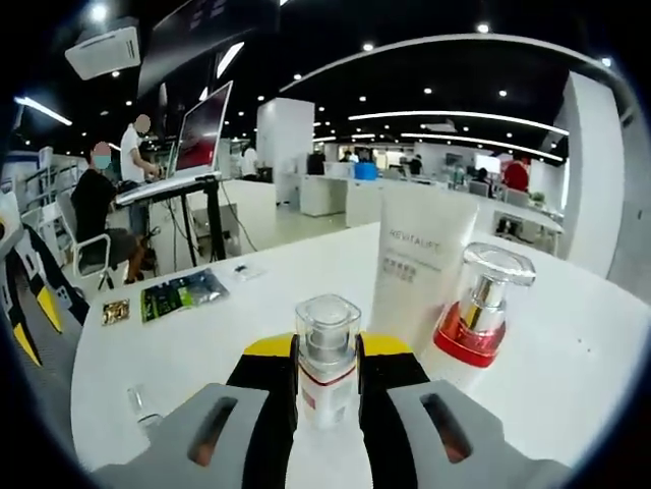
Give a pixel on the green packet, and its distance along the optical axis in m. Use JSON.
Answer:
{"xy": [182, 292], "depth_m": 0.297}

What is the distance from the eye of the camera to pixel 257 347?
8.9 cm

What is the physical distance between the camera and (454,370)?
7.6cm

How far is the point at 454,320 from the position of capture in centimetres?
8.4

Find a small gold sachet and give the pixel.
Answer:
(115, 311)

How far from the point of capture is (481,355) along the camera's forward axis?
67 mm

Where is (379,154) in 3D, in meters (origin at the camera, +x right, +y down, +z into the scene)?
(1.396, -2.302, 5.300)

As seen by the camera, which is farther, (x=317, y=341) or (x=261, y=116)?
(x=261, y=116)

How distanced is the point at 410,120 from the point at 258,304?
20.610 ft

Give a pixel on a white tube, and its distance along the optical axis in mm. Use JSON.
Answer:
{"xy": [419, 263], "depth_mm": 104}

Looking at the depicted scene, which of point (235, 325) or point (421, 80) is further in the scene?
point (421, 80)

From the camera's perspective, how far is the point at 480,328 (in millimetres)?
72

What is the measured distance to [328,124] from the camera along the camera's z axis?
5208mm

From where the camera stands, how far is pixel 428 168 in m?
5.267

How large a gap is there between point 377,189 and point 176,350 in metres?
2.685

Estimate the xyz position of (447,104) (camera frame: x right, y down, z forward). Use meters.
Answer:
(2.593, -2.956, 3.440)

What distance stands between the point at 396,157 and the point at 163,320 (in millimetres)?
5936

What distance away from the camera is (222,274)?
373 millimetres

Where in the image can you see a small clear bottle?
[328,324]

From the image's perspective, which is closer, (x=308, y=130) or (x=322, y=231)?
(x=322, y=231)

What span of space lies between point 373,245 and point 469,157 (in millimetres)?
5804
